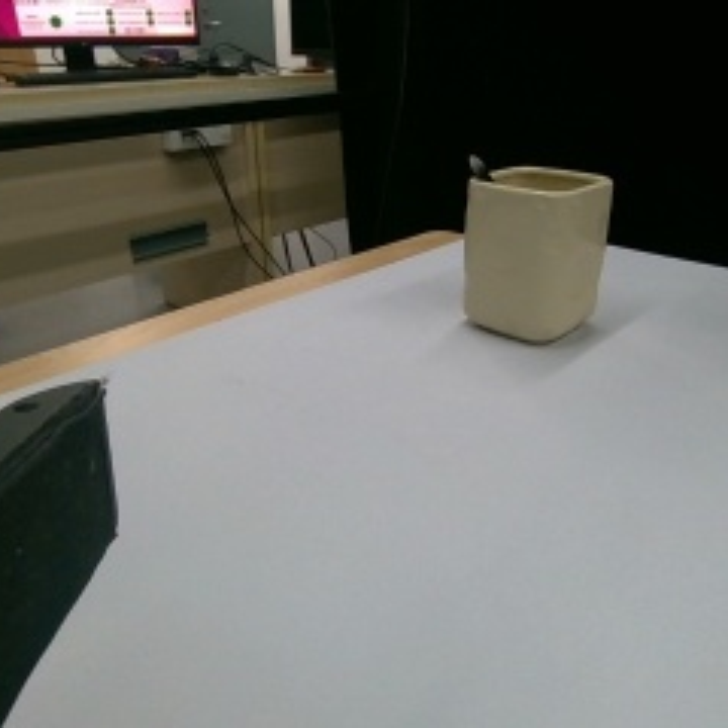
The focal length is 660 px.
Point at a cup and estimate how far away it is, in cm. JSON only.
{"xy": [535, 232], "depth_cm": 42.9}
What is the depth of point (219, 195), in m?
1.668
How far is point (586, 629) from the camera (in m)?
0.241
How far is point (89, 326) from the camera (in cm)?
207.8
